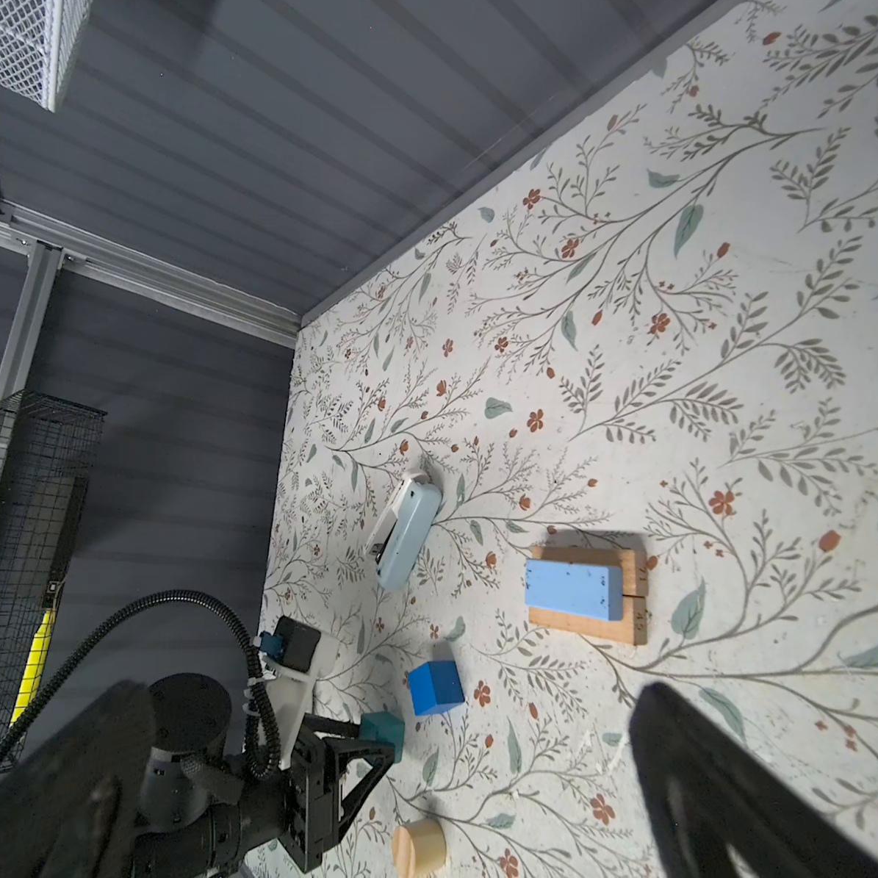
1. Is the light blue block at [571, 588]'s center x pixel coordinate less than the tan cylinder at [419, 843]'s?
no
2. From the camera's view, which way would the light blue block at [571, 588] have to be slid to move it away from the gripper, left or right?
right
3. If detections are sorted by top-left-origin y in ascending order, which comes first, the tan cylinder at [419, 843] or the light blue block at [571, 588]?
the light blue block
